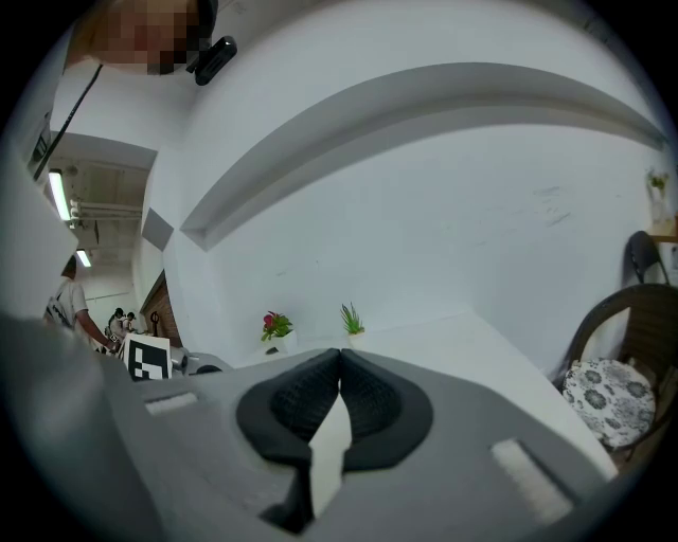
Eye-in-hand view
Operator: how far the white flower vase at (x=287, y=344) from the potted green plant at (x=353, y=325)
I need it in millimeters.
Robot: 250 mm.
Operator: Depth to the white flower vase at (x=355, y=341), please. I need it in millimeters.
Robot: 434 mm.
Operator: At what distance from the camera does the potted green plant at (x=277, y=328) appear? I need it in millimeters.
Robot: 524 mm.
